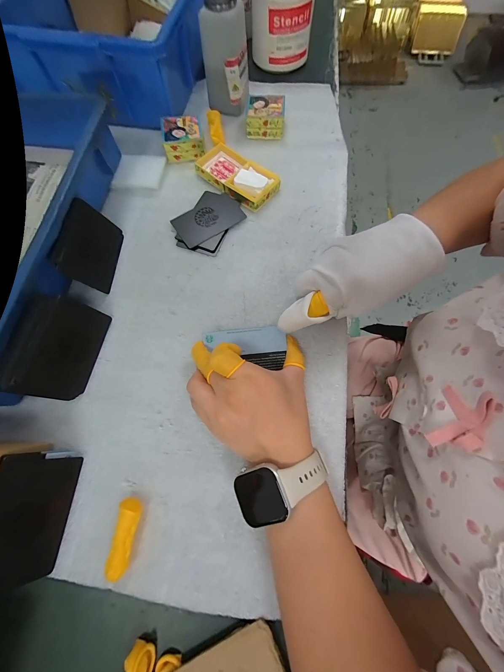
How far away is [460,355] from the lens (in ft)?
0.652

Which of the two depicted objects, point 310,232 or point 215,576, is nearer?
point 215,576

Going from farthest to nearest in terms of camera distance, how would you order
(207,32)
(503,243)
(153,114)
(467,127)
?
(467,127) → (153,114) → (207,32) → (503,243)

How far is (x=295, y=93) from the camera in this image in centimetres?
41.2

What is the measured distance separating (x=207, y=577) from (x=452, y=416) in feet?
0.734

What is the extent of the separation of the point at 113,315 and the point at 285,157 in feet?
1.044

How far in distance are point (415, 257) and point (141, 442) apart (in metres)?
0.301

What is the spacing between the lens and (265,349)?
25.4 cm

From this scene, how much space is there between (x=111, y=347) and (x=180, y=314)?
8.1 centimetres

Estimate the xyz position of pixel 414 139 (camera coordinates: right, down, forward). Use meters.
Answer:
(0.950, -1.147, 1.452)

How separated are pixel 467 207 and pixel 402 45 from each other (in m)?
2.329

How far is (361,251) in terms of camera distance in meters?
0.218

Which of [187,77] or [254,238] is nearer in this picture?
[254,238]

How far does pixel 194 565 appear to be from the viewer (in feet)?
0.651

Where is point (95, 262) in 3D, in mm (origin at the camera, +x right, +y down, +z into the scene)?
(-178, -83, 282)

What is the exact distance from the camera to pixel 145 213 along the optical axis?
1.062ft

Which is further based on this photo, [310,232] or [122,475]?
[310,232]

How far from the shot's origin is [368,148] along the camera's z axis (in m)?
1.465

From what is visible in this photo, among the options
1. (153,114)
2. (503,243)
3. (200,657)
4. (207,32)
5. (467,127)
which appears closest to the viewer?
(200,657)

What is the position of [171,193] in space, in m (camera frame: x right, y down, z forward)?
(-0.109, -0.193, 0.336)

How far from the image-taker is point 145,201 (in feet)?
1.086

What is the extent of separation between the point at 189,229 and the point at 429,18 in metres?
2.449

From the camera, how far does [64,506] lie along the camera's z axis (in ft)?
0.687
